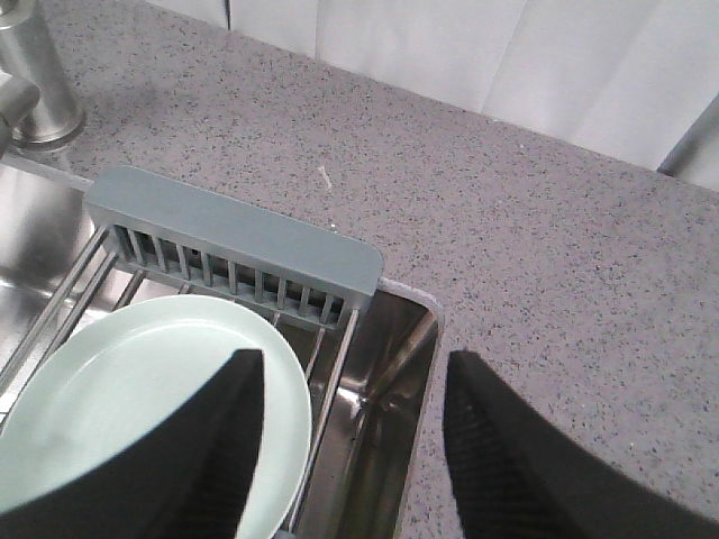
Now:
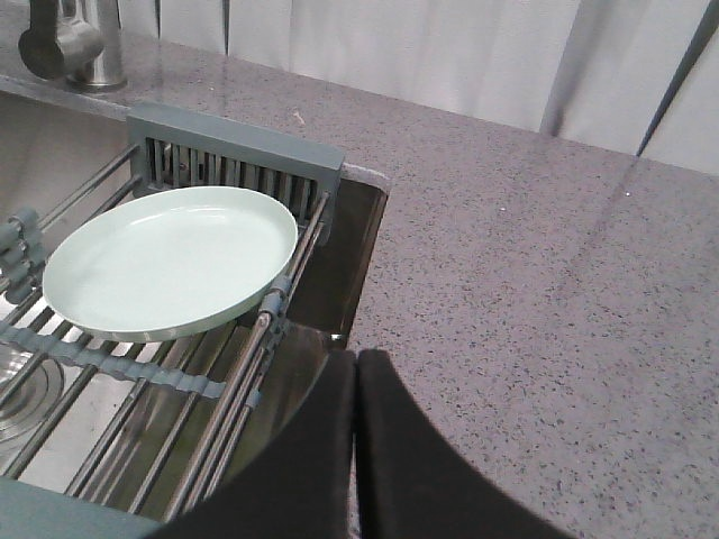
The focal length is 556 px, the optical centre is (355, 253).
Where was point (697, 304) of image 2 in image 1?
out of view
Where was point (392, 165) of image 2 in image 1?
[448, 276]
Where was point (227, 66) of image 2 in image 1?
[229, 59]
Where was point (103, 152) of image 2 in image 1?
[66, 219]
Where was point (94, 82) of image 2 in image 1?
[41, 137]
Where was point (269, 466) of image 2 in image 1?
on the gripper
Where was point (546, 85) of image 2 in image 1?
[686, 122]
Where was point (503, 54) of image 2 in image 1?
[633, 76]
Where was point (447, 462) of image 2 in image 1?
on the gripper
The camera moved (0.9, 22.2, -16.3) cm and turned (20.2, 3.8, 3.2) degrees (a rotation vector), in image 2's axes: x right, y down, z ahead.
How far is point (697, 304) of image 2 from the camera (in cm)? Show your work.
Same point in image 1: out of view, so can't triangulate
Depth ≈ 42.2 cm
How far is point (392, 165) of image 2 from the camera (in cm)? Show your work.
Same point in image 1: (448, 276)
Lens distortion: small
Without the rotation = (448, 276) rotated by (-20.2, -3.8, -3.2) degrees = (423, 478)
Disparity in y = 478 - 165 = 313 px
Pixels from centre = 478 - 253 = 225 px
Depth = (focal length × move down - pixels from centre × move ahead) / disparity = (556 × 22.2 - 225 × (-16.3)) / 313 = (12343.2 - (-3667.5)) / 313 = 16010.7 / 313 = 51.2 cm
